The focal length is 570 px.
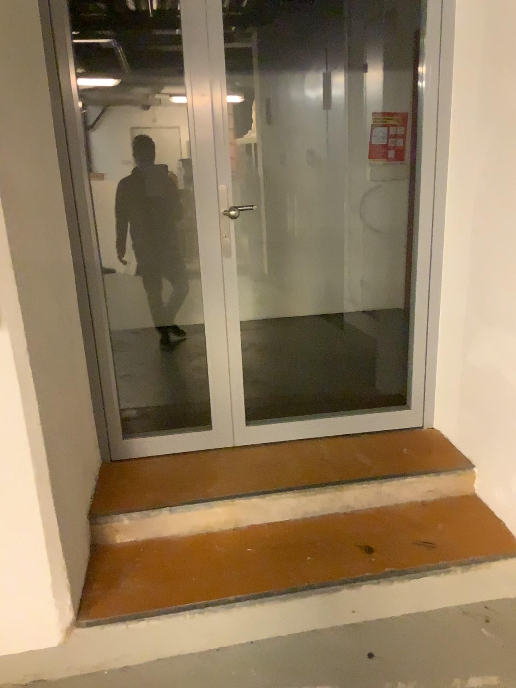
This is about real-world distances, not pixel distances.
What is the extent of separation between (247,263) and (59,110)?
102 inches

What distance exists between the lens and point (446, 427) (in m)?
2.51

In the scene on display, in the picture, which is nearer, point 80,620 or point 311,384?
point 80,620

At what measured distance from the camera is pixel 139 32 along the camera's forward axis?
3.94 metres

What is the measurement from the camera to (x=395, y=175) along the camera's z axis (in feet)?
15.0

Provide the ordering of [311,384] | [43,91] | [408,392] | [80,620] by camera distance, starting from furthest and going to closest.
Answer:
[311,384] → [408,392] → [43,91] → [80,620]

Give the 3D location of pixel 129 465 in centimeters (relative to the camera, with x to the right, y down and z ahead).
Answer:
(-56, 56, 249)

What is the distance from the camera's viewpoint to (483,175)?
2.07 meters

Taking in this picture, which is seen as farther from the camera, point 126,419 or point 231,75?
point 231,75

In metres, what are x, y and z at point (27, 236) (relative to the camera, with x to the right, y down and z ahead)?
(-0.64, -0.28, 1.58)

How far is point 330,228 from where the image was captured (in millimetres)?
4602

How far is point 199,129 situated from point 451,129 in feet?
3.23

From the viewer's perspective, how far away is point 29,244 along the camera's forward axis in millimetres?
1598

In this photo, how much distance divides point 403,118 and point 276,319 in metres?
1.87

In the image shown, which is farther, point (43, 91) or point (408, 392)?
point (408, 392)

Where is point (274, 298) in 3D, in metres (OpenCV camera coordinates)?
(0.14, -0.31, 4.71)

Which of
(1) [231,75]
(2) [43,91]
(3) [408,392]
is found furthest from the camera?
(1) [231,75]

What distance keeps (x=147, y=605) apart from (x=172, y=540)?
0.99 feet

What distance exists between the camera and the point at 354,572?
1937 millimetres

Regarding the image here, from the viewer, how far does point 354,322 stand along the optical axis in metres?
4.82

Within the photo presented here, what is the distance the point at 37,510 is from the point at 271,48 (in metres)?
3.69

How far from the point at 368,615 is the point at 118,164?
1918 mm

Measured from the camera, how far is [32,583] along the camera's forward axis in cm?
169
